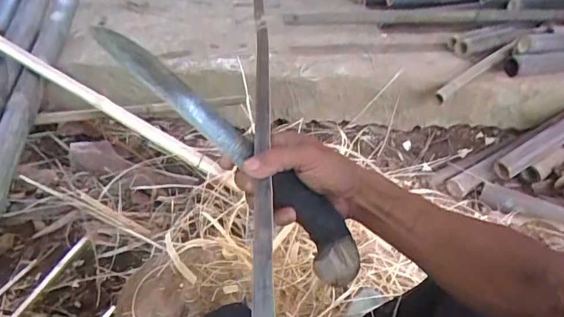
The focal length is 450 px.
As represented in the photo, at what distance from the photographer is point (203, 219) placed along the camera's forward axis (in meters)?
1.080

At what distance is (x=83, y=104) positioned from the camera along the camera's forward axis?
4.711 feet

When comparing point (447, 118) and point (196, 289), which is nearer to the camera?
point (196, 289)

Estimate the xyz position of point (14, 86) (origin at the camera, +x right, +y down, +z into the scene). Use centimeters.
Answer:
(-79.1, -21.4, 134.2)

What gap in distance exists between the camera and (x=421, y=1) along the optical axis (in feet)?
7.550

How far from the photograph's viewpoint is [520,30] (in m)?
1.927

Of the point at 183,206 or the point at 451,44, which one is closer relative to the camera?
the point at 183,206

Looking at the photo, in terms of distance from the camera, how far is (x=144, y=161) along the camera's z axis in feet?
4.588

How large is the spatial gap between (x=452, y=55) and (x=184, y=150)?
121.1cm

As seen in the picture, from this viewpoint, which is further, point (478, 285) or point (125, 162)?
point (125, 162)

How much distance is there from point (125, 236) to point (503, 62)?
1497 millimetres

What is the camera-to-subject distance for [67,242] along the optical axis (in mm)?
1258

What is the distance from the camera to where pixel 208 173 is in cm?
131.8

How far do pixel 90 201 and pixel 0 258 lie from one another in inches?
9.94

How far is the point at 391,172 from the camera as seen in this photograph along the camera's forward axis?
1586 millimetres

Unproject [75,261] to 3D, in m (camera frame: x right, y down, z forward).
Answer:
(-0.540, 0.270, 1.184)

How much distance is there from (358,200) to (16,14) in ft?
4.910

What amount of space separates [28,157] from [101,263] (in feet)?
1.604

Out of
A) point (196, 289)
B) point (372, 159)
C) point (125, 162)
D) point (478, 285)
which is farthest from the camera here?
point (372, 159)

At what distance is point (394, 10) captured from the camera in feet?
7.552

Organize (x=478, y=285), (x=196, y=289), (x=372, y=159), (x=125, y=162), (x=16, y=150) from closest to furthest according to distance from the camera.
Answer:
(x=478, y=285), (x=196, y=289), (x=16, y=150), (x=125, y=162), (x=372, y=159)

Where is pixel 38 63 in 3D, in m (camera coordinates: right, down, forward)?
(-0.743, -0.291, 1.383)

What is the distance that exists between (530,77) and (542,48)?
0.111 meters
